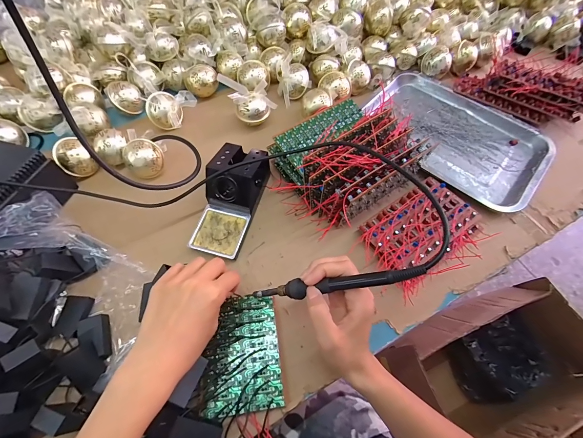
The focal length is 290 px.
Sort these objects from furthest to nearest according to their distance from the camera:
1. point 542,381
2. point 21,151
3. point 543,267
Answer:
point 543,267 > point 542,381 > point 21,151

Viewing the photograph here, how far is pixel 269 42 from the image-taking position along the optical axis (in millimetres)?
540

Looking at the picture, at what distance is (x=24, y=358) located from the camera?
287mm

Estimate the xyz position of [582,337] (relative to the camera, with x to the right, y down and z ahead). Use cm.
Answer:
(73.2, 29.7, 71.7)

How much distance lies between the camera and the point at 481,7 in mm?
608

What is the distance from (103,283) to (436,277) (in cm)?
44.1

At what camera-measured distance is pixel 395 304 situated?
377 millimetres

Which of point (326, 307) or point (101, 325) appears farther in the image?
point (101, 325)

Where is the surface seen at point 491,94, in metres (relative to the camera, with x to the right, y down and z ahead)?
(0.364, -0.227, 0.520)

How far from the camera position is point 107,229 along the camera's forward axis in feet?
1.419

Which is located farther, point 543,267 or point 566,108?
point 543,267

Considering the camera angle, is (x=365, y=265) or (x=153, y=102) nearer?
(x=365, y=265)

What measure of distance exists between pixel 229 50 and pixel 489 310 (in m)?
0.899

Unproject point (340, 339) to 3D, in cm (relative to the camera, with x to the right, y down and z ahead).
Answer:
(4.8, 11.7, 27.6)

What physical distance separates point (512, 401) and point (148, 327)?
3.598 ft

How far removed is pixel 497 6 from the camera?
2.031 ft

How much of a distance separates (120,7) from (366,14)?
47.9 cm

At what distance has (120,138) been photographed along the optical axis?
44.9cm

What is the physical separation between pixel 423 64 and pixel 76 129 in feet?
1.938

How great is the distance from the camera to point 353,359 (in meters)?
0.286

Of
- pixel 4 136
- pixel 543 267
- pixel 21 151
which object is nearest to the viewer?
pixel 21 151

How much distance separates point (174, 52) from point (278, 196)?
0.350 meters

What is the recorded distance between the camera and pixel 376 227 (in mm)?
405
